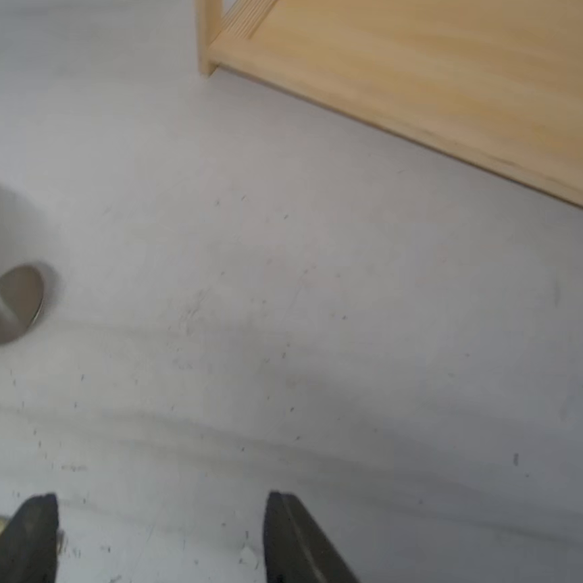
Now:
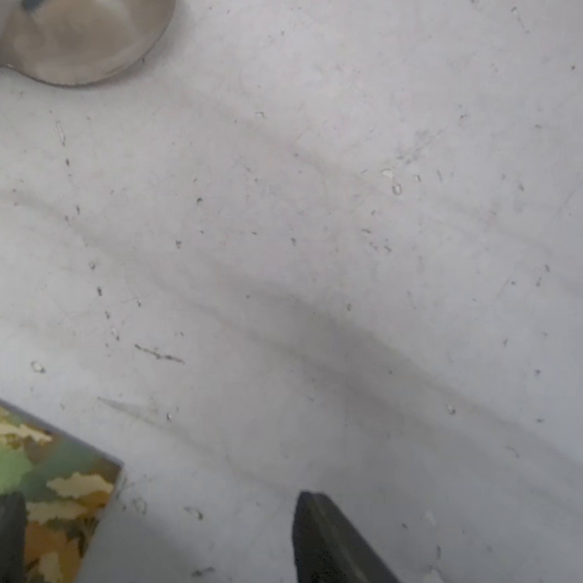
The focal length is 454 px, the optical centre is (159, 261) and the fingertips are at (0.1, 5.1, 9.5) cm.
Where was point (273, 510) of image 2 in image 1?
[147, 535]
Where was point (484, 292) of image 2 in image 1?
[250, 372]
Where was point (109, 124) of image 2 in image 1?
[31, 353]
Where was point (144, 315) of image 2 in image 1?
[64, 449]
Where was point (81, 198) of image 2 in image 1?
[23, 398]
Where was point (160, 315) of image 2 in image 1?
[72, 447]
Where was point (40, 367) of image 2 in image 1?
[17, 493]
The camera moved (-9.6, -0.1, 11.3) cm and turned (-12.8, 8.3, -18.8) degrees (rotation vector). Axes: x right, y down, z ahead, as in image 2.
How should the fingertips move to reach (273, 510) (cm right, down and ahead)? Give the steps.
Match in image 1: (147, 535)
Lens distortion: small
Without the rotation = (147, 535) rotated by (12.8, -8.3, 18.8) degrees = (19, 391)
Parallax in x = 19 − 273 = -254 px
Pixels from centre = 19 − 159 = -140 px
Depth = (focal length × move right − pixels from centre × move ahead) / parallax = (454 × (-9.6) − (-140) × 11.3) / (-254) = (-4358.4 − (-1582)) / (-254) = -2776.4 / (-254) = 10.9 cm
Right of the camera ≈ 2.7 cm
Down from the camera ≈ 5.6 cm
From the fingertips = (right, down, depth) − fingertips = (2.7, 5.6, 10.9) − (0.1, 5.1, 9.5) = (2.6, 0.5, 1.4) cm
Between the fingers? maybe
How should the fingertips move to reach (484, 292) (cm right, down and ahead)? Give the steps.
Match in image 1: (250, 372)
Lens distortion: small
Without the rotation = (250, 372) rotated by (12.8, -8.3, 18.8) degrees = (160, 281)
Parallax in x = 160 − 484 = -324 px
Pixels from centre = 160 − 159 = 1 px
Depth = (focal length × move right − pixels from centre × move ahead) / parallax = (454 × (-9.6) − 1 × 11.3) / (-324) = (-4358.4 − 11.3) / (-324) = -4369.7 / (-324) = 13.5 cm
Right of the camera = (x − centre x) × depth / focal length = (484 − 159) × 13.5 / 454 = 9.7 cm
Down from the camera = (y − centre y) × depth / focal length = (292 − 261) × 13.5 / 454 = 0.9 cm
From the fingertips = (right, down, depth) − fingertips = (9.7, 0.9, 13.5) − (0.1, 5.1, 9.5) = (9.6, -4.2, 4.0) cm
Between the fingers? no
